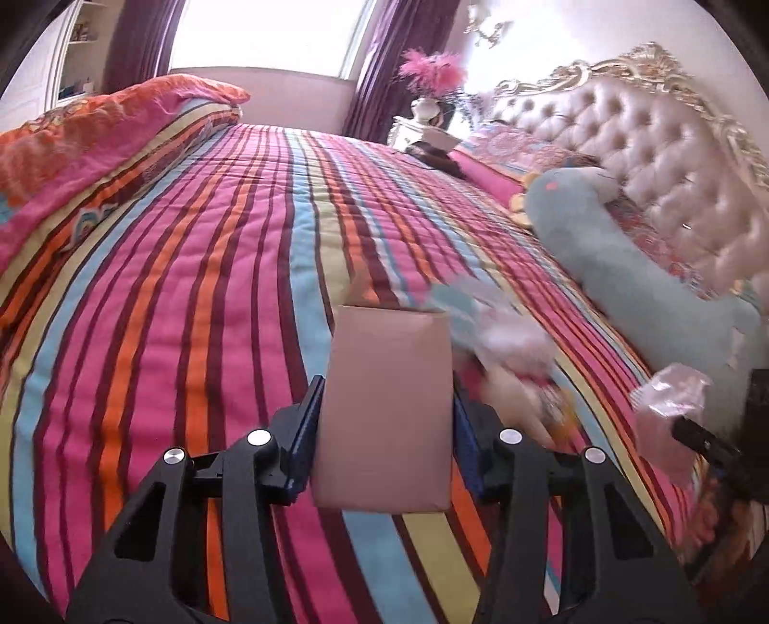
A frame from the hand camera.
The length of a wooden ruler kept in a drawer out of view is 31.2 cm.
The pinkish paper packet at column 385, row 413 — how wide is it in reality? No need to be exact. 4 cm.
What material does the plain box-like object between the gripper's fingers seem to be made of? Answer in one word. Cardboard
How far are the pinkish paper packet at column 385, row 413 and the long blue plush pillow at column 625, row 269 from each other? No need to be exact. 71 cm.
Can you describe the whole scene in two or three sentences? A gripper holds a plain pinkish-brown box-like object above a bed with a colorful striped cover. Pillows, a long blue-grey plush and some blurry small items lie on the right side of the bed, in front of a tufted headboard with an ornate frame. In the background are a bright window with dark purple curtains and a vase of pink feathery flowers.
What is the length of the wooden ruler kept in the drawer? 31.2 cm
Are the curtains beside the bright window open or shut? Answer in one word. Open
